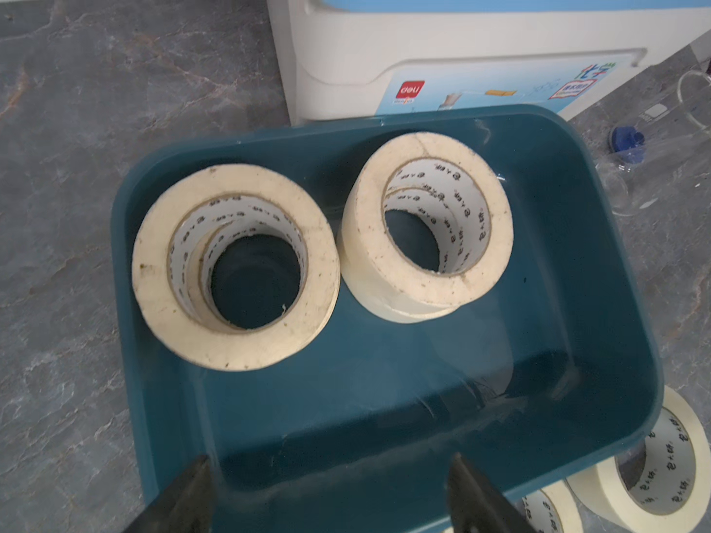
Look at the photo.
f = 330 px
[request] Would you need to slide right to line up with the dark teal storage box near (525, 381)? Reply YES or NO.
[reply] YES
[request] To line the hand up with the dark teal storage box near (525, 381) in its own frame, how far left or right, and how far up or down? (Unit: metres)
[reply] 0.176 m to the right; 0.113 m down
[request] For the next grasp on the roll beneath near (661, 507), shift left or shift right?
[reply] Right
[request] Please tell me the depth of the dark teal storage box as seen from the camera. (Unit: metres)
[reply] Approx. 0.290 m
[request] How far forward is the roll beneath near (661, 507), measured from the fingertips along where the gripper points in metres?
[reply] Approx. 0.098 m
